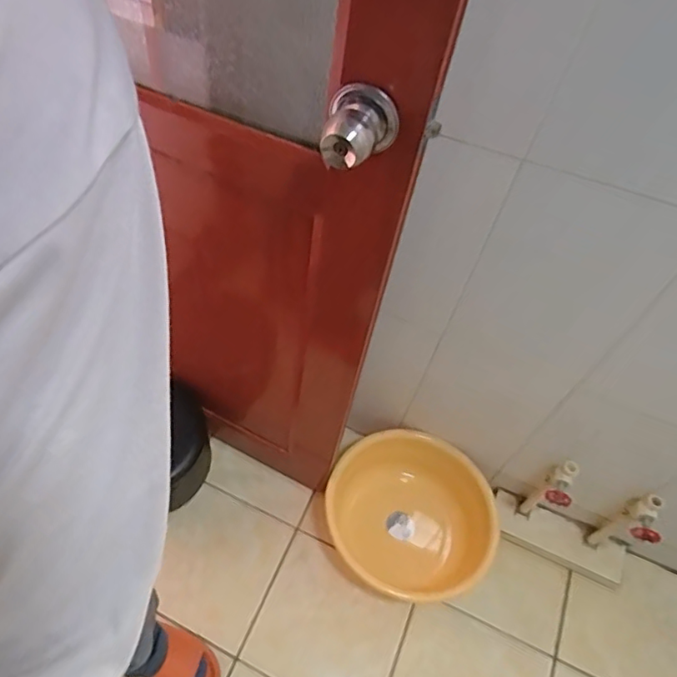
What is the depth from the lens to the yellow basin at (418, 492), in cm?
129.1
